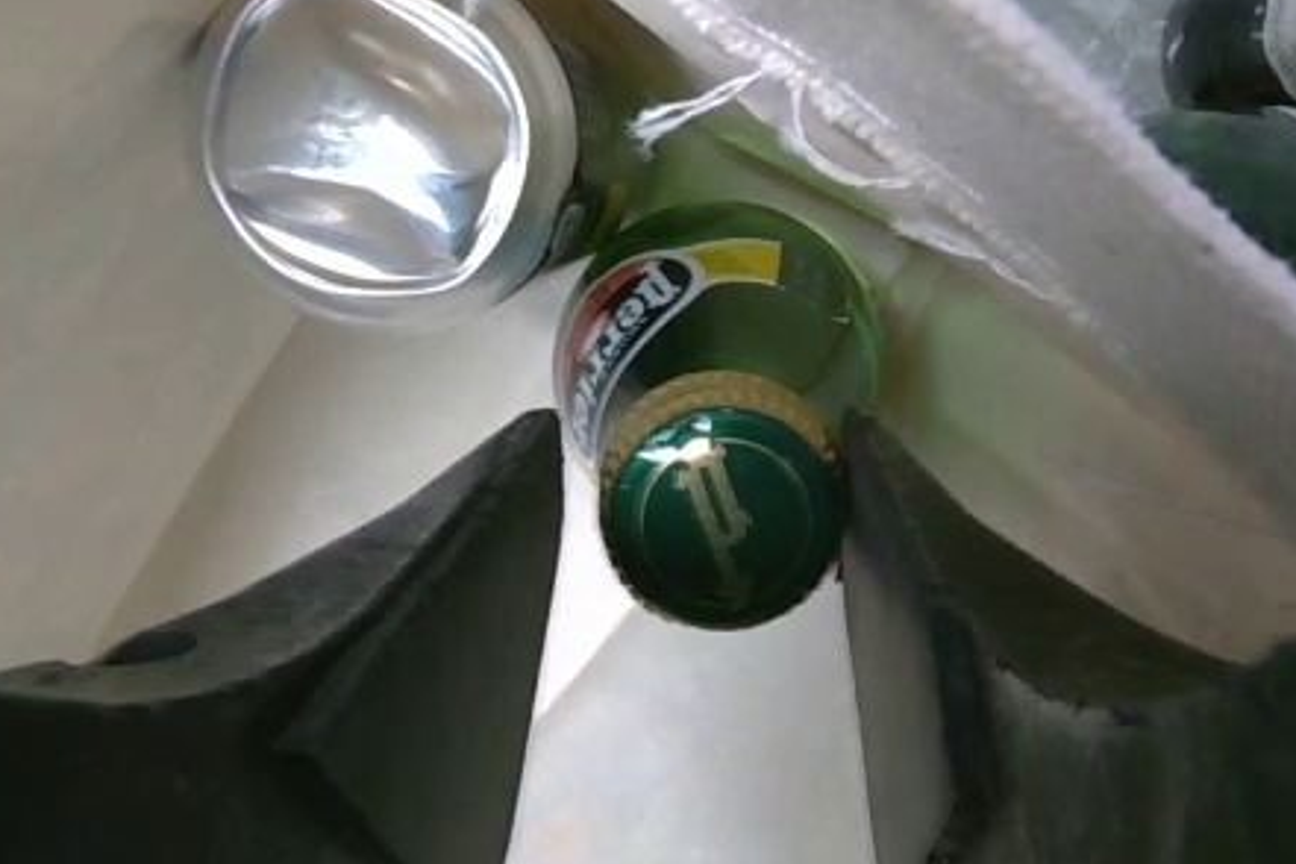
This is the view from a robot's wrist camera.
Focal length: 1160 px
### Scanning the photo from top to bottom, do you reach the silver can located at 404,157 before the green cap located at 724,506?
yes

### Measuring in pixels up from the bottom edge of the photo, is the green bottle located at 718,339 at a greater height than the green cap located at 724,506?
yes

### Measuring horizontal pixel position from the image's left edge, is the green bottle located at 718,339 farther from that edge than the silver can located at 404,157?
yes

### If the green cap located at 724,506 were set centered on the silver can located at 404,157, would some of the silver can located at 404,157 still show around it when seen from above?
yes

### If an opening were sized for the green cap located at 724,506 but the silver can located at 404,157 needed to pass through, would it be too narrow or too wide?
too narrow

